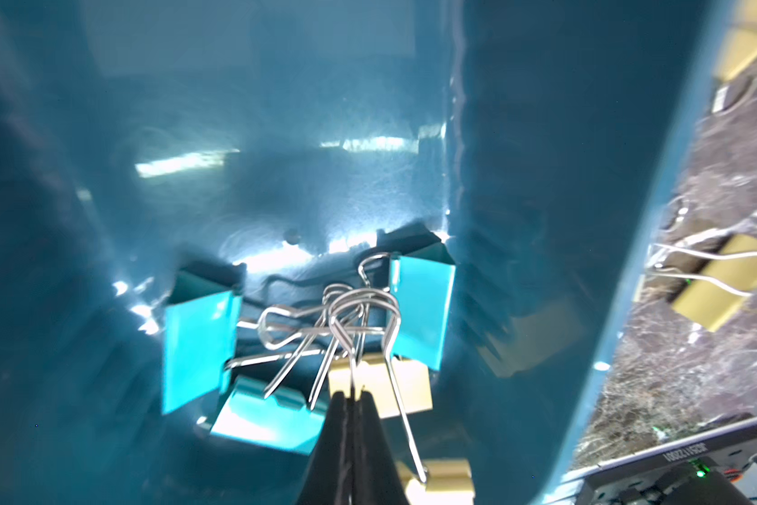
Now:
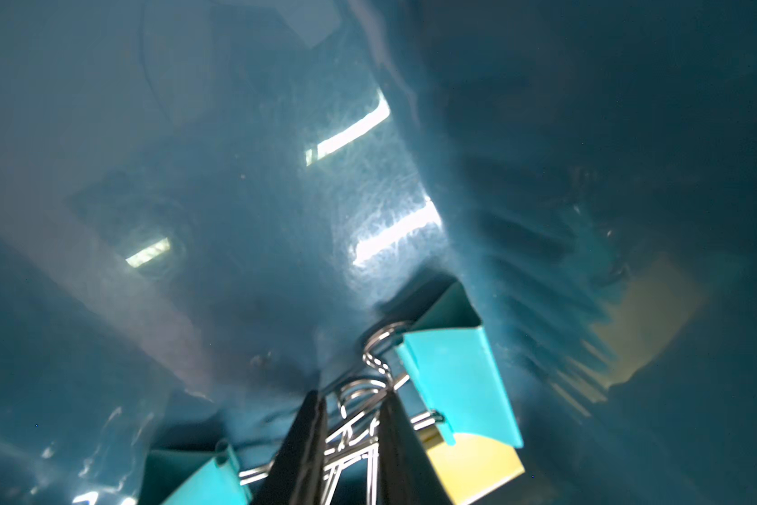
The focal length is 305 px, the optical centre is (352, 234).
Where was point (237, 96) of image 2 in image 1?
[365, 47]
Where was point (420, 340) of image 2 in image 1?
[409, 263]
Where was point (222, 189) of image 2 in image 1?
[327, 100]
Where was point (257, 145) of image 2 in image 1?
[362, 83]
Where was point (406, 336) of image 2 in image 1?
[400, 257]
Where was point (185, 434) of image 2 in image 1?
[209, 268]
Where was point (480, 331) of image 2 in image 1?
[453, 269]
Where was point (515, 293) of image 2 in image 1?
[475, 261]
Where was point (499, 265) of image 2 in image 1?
[472, 238]
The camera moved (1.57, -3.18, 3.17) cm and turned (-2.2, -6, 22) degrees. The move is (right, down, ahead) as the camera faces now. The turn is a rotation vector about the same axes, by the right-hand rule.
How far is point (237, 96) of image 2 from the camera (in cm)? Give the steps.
In image 1: (365, 47)
Lens distortion: small, but non-square pixels can throw off triangulation
Estimated depth ≈ 6.2 cm
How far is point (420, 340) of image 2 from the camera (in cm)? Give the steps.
In image 1: (409, 263)
Lens distortion: small
With the camera's turn undone = (409, 263) rotated by (2.2, 6, -22) degrees = (447, 222)
Disparity in y = 222 − 340 = -118 px
Pixels from centre = 222 − 234 = -12 px
Depth = (focal length × move down − pixels from centre × move ahead) ÷ disparity = (305 × (-3.18) − (-12) × 3.17) ÷ (-118) = (-969.9 − (-38.04)) ÷ (-118) = -931.86 ÷ (-118) = 7.9 cm
